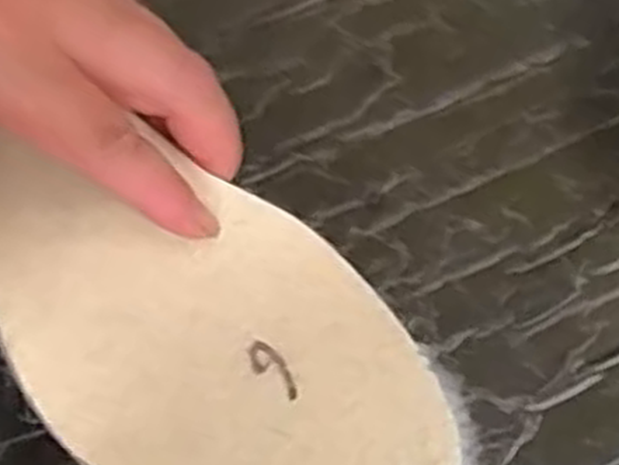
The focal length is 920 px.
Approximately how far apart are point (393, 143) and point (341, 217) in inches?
1.47

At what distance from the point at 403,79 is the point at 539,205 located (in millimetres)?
82

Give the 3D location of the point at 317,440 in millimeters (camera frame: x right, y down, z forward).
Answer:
(3, 60, 272)

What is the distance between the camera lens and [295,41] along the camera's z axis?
15.78 inches

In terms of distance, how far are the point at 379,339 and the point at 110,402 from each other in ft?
0.260

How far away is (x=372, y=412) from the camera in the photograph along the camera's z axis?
27.4cm

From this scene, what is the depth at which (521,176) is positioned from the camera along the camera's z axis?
339 mm

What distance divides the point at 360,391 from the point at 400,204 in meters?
0.089

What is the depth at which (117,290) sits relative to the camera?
0.304m

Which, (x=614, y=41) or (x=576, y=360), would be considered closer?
(x=576, y=360)

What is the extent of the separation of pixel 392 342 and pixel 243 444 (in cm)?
5.3

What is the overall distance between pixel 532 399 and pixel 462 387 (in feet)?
0.076

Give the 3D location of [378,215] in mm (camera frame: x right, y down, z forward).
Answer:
(25, -6, 342)

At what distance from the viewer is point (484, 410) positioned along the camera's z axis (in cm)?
29.0

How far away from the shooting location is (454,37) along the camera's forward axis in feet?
1.269

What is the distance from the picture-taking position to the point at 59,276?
0.305 meters

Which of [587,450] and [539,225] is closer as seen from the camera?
[587,450]

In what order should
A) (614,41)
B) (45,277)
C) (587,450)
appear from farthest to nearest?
1. (614,41)
2. (45,277)
3. (587,450)

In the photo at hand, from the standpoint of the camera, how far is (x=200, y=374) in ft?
0.949

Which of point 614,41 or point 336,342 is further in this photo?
point 614,41

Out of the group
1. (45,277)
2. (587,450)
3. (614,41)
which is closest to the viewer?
(587,450)

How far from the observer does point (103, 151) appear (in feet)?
0.923

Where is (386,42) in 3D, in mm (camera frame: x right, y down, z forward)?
(33, -77, 390)
